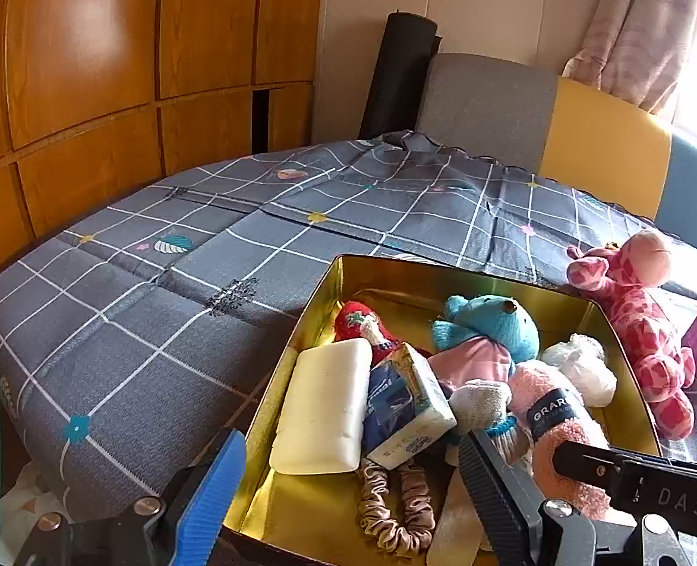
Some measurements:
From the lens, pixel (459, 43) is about 100.8 cm away.
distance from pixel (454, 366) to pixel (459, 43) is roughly 120.6 cm
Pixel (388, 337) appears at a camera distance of 29.2 cm.
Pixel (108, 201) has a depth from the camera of 68.8 cm.
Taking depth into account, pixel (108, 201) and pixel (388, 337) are 74.0 cm apart.
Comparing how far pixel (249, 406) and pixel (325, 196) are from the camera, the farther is pixel (325, 196).
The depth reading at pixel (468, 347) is 25.8 cm.
